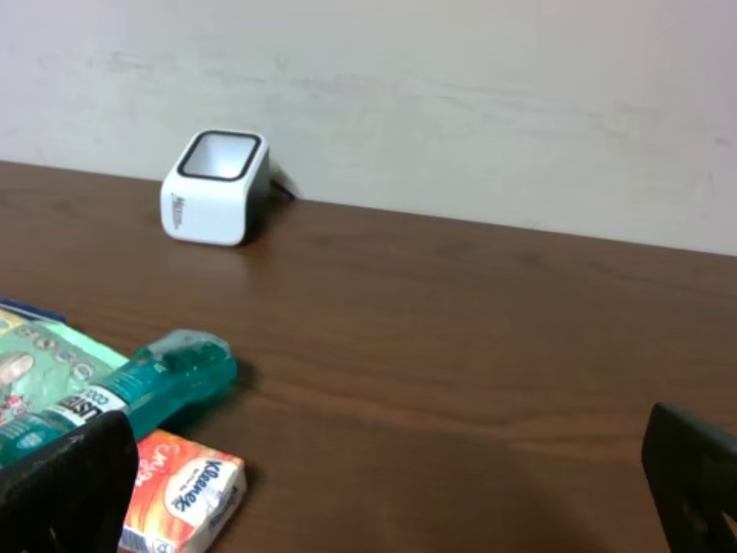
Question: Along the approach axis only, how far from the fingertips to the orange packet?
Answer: 10 centimeters

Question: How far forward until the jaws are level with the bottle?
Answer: 17 centimeters

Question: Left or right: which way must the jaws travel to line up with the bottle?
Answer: left

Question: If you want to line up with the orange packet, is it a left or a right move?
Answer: left

